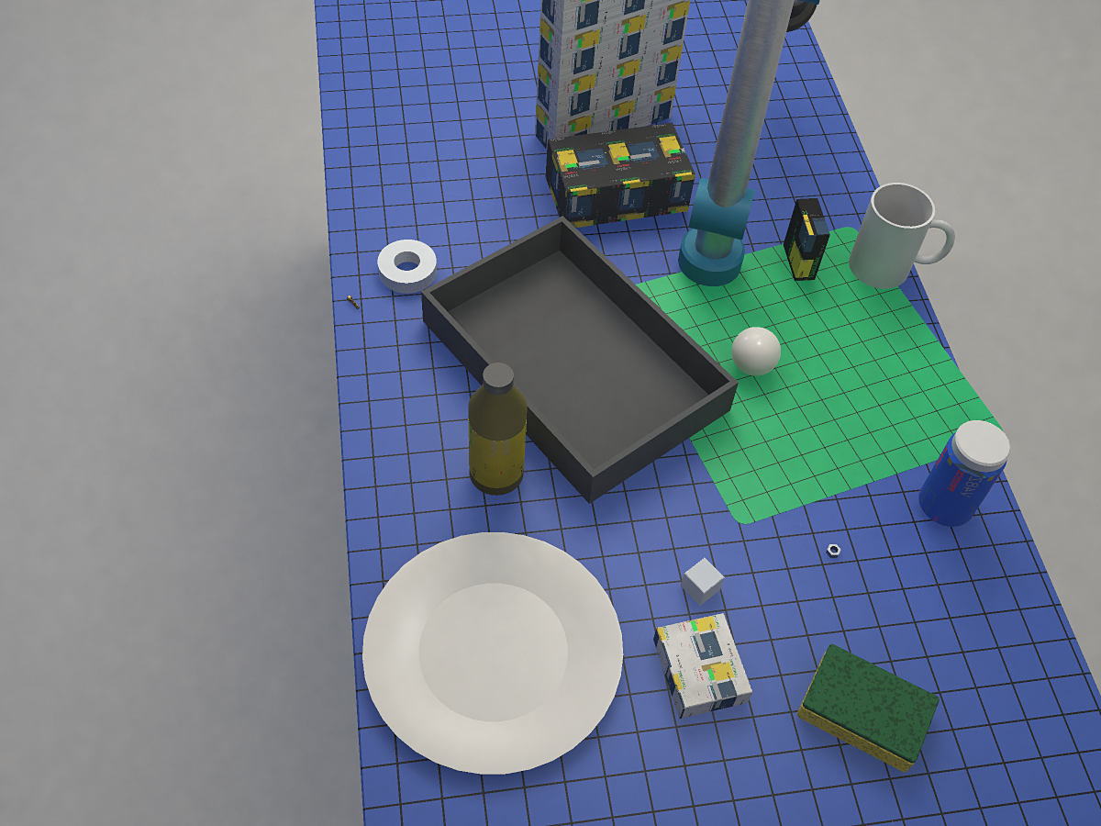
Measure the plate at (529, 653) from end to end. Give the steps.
True span ≈ 25.5 cm
Edge pixels: (362, 653), (622, 653)
Apparent span = 622 − 362 = 260 px
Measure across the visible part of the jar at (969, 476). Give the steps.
True span ≈ 5.9 cm
Edge pixels: (939, 458), (990, 488)
Apparent span = √((990 − 939)² + (488 − 458)²) = 59 px
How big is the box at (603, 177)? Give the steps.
True span ≈ 18.4 cm
Edge pixels: (548, 185), (691, 166)
Apparent span = √((691 − 548)² + (185 − 166)²) = 144 px
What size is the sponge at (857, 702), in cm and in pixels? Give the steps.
True span ≈ 11.5 cm
Edge pixels: (812, 680), (925, 736)
Apparent span = √((925 − 812)² + (736 − 680)²) = 126 px
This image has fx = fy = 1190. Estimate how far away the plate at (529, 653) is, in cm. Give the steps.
Depth = focal length × true span / apparent span = 1190 × 25.5 / 260 = 116.7 cm
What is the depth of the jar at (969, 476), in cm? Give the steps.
Depth = focal length × true span / apparent span = 1190 × 5.9 / 59 = 119.0 cm
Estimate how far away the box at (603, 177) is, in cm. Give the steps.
Depth = focal length × true span / apparent span = 1190 × 18.4 / 144 = 152.1 cm
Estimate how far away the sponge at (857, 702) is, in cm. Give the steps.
Depth = focal length × true span / apparent span = 1190 × 11.5 / 126 = 108.6 cm
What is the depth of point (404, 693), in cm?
114.7
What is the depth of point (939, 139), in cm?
282.2
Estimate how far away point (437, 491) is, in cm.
129.2
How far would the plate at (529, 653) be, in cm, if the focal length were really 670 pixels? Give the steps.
Depth = focal length × true span / apparent span = 670 × 25.5 / 260 = 65.7 cm
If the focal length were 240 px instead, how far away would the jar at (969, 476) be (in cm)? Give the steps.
Depth = focal length × true span / apparent span = 240 × 5.9 / 59 = 24.0 cm
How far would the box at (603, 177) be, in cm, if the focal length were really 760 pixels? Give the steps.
Depth = focal length × true span / apparent span = 760 × 18.4 / 144 = 97.1 cm
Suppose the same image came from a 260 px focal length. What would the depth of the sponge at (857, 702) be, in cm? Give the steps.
Depth = focal length × true span / apparent span = 260 × 11.5 / 126 = 23.7 cm
